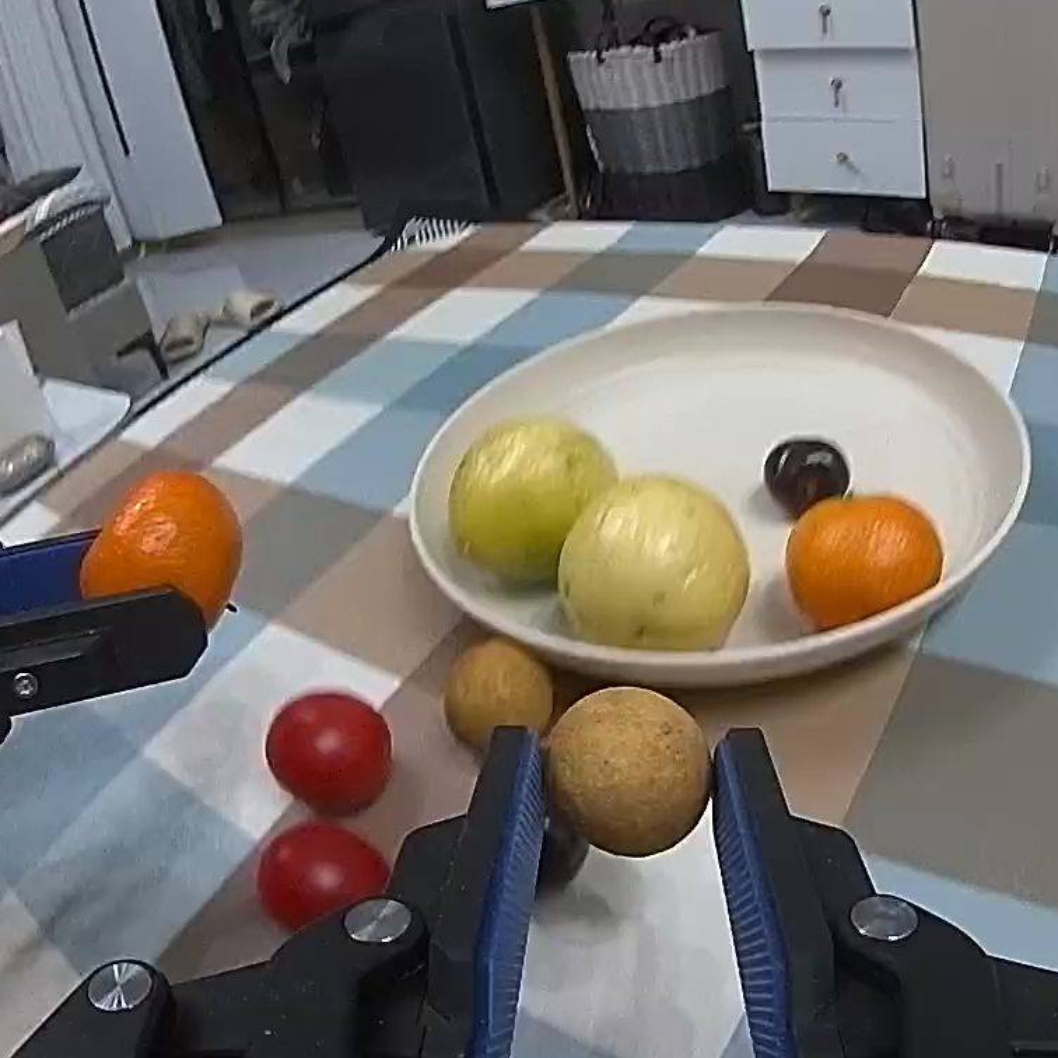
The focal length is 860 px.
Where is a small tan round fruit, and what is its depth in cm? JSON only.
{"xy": [629, 773], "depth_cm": 11.6}
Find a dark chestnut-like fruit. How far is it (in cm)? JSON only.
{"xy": [806, 473], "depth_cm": 24.8}
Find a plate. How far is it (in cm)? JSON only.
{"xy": [988, 420], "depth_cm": 25.9}
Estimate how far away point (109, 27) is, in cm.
209.8
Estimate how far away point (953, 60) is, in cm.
129.4
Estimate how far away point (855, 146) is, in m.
1.505
